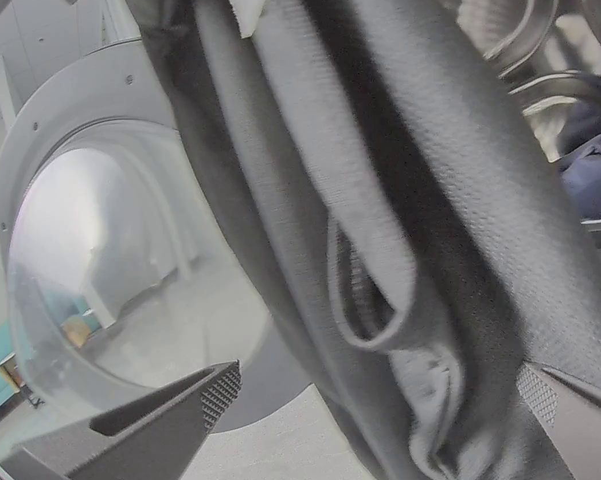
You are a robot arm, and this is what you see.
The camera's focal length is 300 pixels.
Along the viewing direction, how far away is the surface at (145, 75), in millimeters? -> about 245 millimeters
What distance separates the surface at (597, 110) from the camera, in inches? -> about 10.1 inches
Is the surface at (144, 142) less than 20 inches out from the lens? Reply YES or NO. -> YES
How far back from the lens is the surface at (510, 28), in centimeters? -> about 28.5 centimeters
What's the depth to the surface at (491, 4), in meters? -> about 0.289 meters
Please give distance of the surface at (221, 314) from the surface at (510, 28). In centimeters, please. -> about 51.5 centimeters
